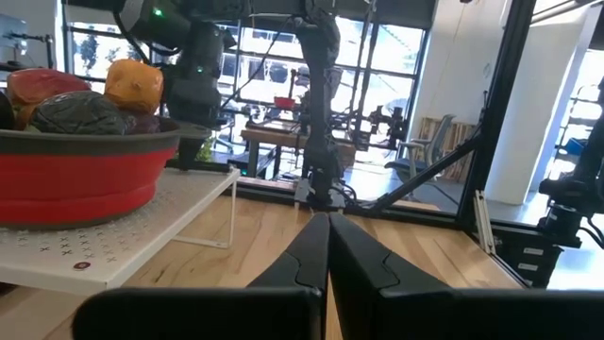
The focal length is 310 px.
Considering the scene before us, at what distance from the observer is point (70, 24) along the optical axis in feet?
14.593

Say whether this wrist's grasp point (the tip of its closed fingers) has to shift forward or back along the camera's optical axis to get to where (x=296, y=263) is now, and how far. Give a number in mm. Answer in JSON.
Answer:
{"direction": "back", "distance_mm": 43}

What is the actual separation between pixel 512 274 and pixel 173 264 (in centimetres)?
59.0

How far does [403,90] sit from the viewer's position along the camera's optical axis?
4.414 meters

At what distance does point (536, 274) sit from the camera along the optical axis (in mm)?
738

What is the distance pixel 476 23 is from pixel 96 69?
215.74 inches

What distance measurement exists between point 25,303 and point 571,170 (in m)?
1.027

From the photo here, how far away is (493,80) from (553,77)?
12.503 feet

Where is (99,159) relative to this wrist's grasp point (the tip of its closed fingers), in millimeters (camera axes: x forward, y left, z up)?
(99, 151, 29)

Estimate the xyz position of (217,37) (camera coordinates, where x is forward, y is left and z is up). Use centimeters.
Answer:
(42.9, 12.2, 19.1)

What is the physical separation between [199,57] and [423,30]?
180.48 inches

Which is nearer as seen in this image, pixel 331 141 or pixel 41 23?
pixel 331 141

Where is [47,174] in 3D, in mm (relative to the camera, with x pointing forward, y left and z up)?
(199, 169, -1)

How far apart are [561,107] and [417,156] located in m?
1.986

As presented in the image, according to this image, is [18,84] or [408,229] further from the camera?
[408,229]

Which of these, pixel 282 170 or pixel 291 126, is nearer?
pixel 291 126

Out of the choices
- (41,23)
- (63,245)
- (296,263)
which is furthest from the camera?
(41,23)

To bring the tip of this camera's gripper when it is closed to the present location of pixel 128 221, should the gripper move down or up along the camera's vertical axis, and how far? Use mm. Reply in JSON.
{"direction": "down", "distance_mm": 23}

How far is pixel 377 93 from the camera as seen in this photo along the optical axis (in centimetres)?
450.1

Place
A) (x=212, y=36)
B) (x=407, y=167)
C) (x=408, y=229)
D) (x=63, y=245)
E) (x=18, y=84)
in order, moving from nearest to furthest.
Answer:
1. (x=63, y=245)
2. (x=18, y=84)
3. (x=212, y=36)
4. (x=408, y=229)
5. (x=407, y=167)

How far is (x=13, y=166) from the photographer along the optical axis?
19.0 centimetres

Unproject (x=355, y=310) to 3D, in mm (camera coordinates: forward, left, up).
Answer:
(72, -12, -32)

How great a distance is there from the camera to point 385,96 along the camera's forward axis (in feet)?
14.734

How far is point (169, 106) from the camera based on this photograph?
380mm

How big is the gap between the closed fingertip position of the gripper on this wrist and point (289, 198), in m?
0.653

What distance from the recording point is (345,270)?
7.9 cm

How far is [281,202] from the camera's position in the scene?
0.760 metres
